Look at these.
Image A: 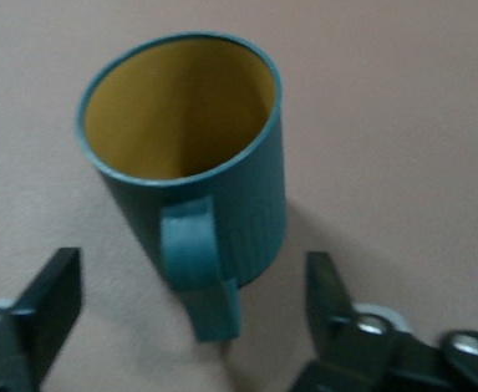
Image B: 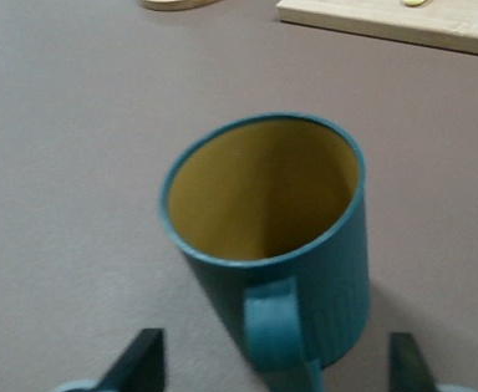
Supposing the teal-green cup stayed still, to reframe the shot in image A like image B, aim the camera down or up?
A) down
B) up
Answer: B)
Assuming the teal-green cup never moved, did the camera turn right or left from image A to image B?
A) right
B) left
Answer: B)
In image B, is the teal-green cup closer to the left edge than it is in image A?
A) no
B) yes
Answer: A)
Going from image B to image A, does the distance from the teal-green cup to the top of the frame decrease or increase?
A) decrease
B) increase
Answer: A)
